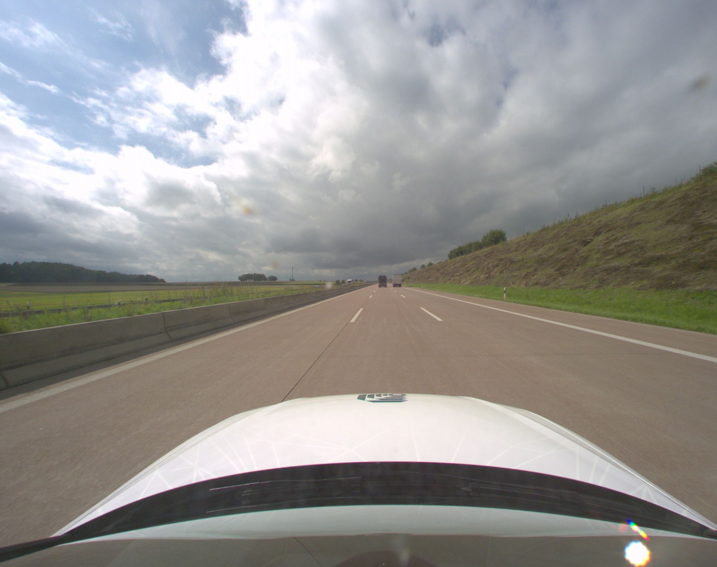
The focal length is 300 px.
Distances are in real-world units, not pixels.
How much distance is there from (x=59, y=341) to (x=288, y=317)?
8100mm

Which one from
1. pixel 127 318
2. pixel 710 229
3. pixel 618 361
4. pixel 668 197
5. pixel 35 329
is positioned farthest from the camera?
pixel 668 197

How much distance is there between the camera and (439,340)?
7.67 metres

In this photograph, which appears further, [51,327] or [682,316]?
[682,316]

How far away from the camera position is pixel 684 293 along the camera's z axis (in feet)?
41.9

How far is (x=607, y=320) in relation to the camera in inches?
412

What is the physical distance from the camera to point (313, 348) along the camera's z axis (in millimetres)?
7029

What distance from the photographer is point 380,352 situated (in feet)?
21.1

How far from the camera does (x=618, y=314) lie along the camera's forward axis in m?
11.4

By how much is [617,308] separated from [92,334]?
1990 cm

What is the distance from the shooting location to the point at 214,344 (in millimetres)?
7843

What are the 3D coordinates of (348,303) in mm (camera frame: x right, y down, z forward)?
(-719, 1447, 21558)

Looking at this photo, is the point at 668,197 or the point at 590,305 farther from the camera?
the point at 668,197

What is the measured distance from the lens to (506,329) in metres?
9.02

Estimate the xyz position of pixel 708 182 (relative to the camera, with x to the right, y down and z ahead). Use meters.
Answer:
(27.30, -7.79, 21.51)

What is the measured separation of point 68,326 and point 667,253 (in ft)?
86.1

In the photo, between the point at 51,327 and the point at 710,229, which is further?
the point at 710,229

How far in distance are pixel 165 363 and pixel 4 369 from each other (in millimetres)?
2047

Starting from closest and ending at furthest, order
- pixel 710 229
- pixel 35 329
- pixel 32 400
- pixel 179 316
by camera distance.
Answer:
pixel 32 400
pixel 35 329
pixel 179 316
pixel 710 229

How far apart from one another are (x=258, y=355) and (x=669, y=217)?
1168 inches

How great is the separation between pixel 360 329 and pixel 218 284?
907 centimetres

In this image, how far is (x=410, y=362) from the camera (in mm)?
5526

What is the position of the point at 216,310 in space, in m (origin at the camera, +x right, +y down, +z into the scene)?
(-5.08, 0.97, 11.09)
